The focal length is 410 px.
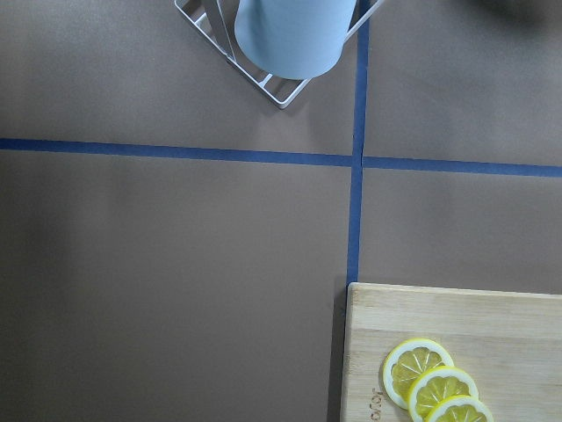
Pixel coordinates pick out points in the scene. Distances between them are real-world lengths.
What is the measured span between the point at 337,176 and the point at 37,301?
0.925 feet

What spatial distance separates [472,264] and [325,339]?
14.4 cm

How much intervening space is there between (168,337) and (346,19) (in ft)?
0.922

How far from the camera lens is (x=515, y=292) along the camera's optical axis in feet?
1.157

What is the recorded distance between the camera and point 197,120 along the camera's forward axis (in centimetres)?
36.0

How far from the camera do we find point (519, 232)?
356 mm

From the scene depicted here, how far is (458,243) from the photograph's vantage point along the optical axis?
355 mm

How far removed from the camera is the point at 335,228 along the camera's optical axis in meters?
0.356

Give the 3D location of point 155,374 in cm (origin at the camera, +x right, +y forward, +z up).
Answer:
(-10.7, 34.9, -13.7)

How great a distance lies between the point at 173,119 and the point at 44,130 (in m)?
0.114

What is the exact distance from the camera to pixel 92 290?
0.352 metres

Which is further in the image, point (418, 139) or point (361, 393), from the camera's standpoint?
point (418, 139)

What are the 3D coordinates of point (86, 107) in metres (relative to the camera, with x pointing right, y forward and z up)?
(-0.172, 0.360, 0.093)

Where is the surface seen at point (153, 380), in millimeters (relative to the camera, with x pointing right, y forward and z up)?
(-110, 349, -143)

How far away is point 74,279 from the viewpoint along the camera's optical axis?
0.353 meters

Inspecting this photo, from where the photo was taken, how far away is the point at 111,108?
0.360 metres

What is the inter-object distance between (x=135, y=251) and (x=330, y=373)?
19.8 cm

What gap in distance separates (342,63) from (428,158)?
0.113 m

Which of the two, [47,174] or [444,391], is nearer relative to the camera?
[444,391]

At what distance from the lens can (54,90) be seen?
36.0cm
